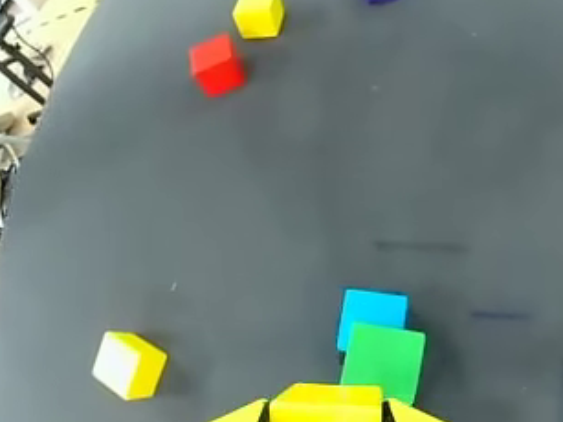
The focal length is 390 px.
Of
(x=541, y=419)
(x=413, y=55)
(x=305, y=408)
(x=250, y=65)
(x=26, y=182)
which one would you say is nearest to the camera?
(x=305, y=408)

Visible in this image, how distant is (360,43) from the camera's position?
269mm

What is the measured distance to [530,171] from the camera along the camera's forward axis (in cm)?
20.4

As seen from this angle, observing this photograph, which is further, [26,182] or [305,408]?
[26,182]

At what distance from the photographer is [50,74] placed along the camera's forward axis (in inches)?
65.59

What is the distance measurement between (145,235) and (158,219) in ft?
0.048

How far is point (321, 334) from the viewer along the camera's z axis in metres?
0.205

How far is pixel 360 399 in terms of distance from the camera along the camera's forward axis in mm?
96

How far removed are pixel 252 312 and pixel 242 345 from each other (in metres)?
0.020

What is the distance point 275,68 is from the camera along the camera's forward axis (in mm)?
278

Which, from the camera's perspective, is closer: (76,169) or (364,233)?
(364,233)

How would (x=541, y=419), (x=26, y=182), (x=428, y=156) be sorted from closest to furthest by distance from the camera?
(x=541, y=419)
(x=428, y=156)
(x=26, y=182)

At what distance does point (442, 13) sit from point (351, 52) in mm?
86

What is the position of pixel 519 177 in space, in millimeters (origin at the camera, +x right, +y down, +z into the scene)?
(144, -25, 205)

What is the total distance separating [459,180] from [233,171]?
143 mm

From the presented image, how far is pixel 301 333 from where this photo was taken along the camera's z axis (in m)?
0.208

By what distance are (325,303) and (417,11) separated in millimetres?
236

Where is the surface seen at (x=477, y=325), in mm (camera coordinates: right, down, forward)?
(105, 61, 184)

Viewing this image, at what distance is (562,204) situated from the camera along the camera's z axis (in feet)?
0.629

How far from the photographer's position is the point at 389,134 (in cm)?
23.6

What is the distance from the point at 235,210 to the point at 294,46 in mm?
137

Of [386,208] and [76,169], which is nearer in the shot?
[386,208]

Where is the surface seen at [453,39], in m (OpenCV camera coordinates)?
(0.123, -0.134, 0.251)
